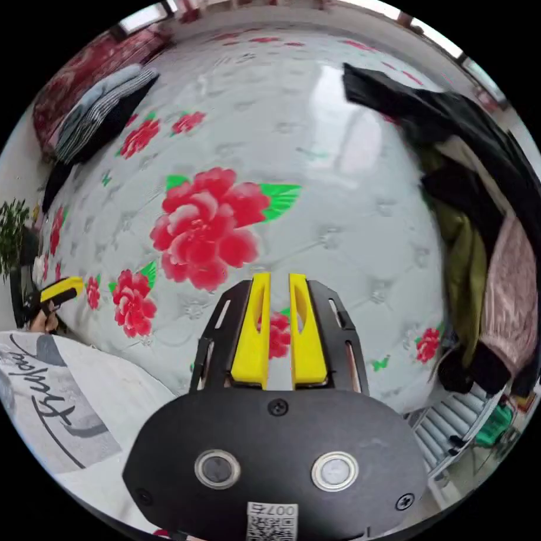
How far away from the viewer does the point at (180, 205) sit (cm)? Just the number.
Answer: 24.9
Check whether the distance from the camera to the point at (245, 180) exceeds 52 centimeters. True or false?
Answer: false
How far back from the lens is the point at (382, 305) (cm)? Just the number.
Answer: 22.8
Taking depth into account, what's the distance between the point at (373, 247) and the point at (412, 252) (cm)? Just the number.
Answer: 8.5
Need depth of the point at (412, 252) from the camera. In cm, please. Just the number.
Answer: 22.7
From where this photo was taken, how far away is the point at (291, 204) (cm)? Just the number.
Answer: 23.7
How much distance separates the camera from the point at (326, 274) (cm)? Just the number.
Answer: 23.2
